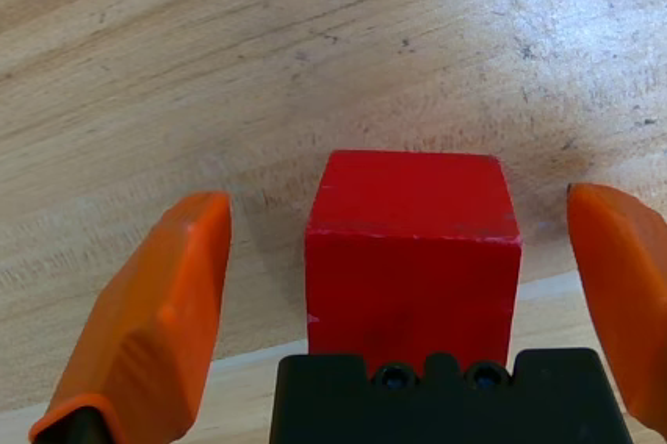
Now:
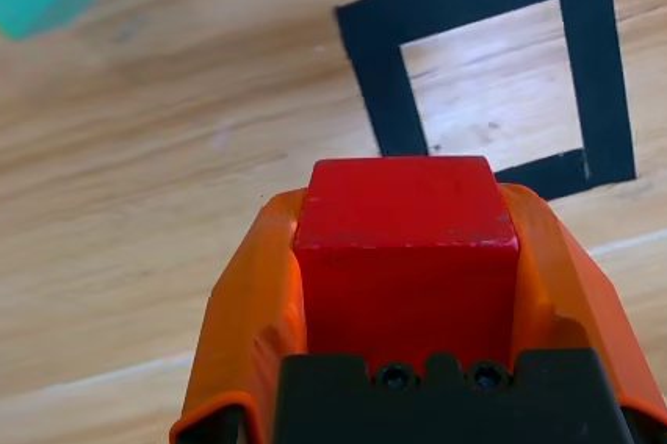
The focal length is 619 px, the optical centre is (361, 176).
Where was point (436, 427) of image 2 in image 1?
on the gripper
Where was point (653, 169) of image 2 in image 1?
out of view
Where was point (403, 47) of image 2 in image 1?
out of view
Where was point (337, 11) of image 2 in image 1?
out of view
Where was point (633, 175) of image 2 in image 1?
out of view
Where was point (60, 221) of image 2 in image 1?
[190, 79]
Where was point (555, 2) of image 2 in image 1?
out of view
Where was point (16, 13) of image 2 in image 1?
out of view
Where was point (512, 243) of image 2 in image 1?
on the gripper
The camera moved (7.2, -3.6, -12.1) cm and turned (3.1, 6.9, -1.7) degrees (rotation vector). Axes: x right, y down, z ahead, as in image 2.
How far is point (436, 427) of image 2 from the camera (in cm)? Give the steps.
Match in image 1: it moves with the camera, so can't triangulate
Estimated depth ≈ 7.1 cm
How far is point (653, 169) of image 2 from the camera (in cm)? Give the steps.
Match in image 1: out of view, so can't triangulate
Estimated depth ≈ 25.8 cm
